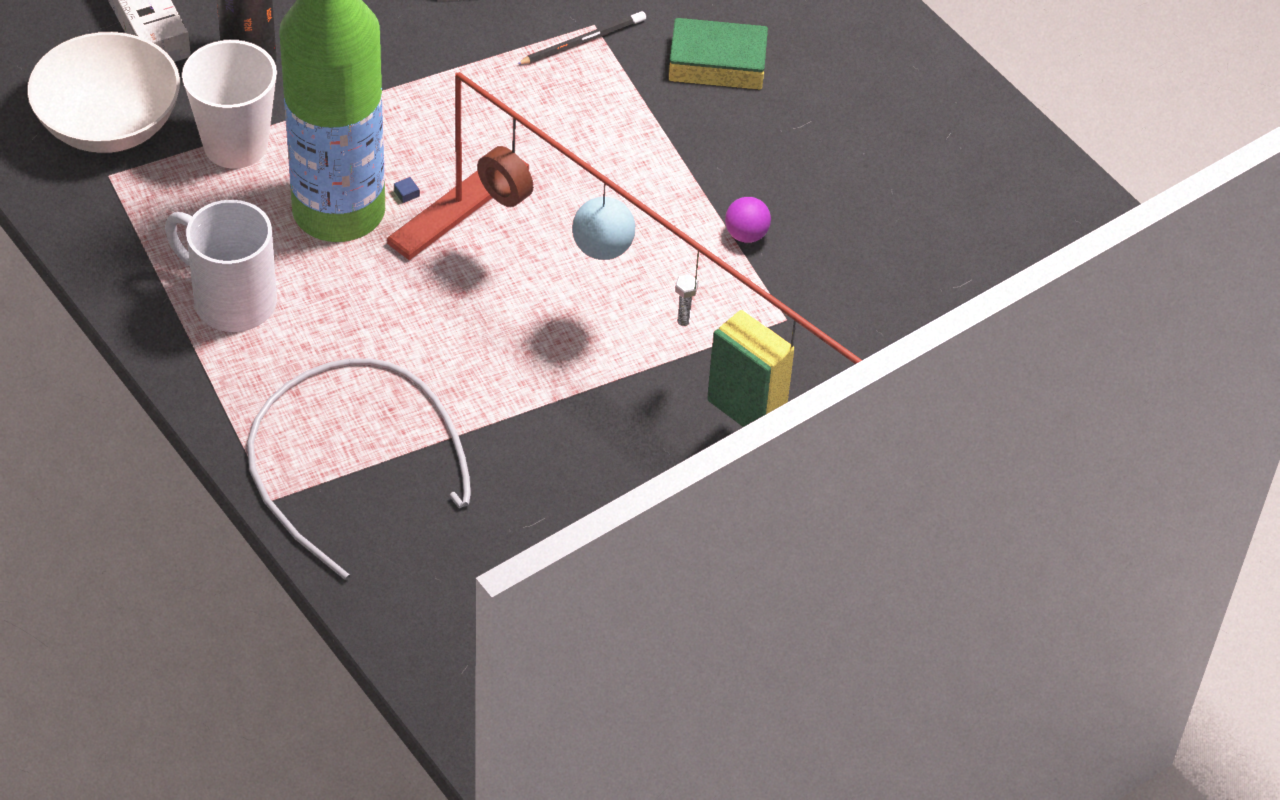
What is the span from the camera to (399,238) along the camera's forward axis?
278.1 cm

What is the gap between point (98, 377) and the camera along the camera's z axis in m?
3.602

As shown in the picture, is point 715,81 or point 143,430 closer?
point 715,81

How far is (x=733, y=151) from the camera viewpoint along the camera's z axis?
2886 mm

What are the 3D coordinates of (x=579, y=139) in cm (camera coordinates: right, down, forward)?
(-5.8, -25.1, 288.5)

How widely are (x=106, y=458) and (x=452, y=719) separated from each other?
1.169 m

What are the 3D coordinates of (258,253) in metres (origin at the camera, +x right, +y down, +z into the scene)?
(-0.338, -0.130, 2.653)

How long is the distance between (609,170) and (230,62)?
0.372 meters

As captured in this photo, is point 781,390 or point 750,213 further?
point 750,213

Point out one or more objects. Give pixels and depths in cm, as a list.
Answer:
- pencil (583,38): 295.8 cm
- cup (231,100): 285.6 cm

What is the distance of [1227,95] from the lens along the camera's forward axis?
3979mm

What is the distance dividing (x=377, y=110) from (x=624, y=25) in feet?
1.234

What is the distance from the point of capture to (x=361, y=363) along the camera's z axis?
2698 millimetres

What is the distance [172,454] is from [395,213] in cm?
82.5

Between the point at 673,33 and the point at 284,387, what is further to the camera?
the point at 673,33

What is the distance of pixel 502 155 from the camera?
105.89 inches

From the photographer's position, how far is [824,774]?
2.722 meters

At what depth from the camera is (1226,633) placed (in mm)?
3446
